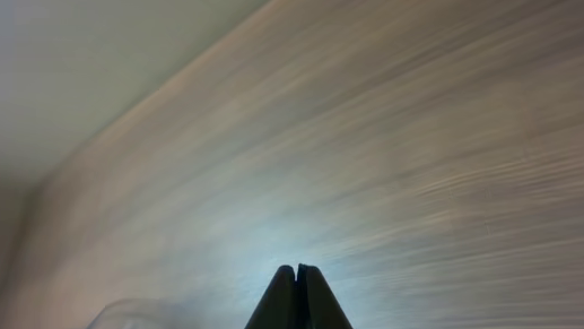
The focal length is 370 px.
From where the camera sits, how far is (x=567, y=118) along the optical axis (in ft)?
0.79

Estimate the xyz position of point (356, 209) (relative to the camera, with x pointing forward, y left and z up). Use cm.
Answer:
(32.7, -5.8, -4.0)

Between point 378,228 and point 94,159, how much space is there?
0.66 metres

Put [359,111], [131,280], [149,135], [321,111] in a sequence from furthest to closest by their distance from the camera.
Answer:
[149,135] → [131,280] → [321,111] → [359,111]

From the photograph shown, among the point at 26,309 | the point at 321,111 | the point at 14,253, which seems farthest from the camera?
the point at 14,253

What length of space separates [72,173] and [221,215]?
54.6cm

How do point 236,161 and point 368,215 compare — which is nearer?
point 368,215

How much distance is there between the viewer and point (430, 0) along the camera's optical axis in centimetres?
34.0

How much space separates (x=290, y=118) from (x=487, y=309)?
10.44 inches

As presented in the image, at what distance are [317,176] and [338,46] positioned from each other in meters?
0.15

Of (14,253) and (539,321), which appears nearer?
(539,321)

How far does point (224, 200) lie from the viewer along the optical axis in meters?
0.45

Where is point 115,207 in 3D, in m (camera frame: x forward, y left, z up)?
(0.629, 0.298, -0.072)

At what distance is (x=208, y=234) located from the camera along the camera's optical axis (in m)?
0.45

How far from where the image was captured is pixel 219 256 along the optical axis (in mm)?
424

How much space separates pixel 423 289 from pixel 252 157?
0.798ft

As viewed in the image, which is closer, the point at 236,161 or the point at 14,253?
the point at 236,161

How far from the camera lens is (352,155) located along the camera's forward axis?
346mm

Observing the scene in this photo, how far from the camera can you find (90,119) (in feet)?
2.47

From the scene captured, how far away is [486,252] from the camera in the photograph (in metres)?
0.25

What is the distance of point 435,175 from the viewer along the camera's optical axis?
0.949ft

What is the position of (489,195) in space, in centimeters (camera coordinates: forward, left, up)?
(25.9, -14.2, -2.2)

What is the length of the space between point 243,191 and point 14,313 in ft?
2.22
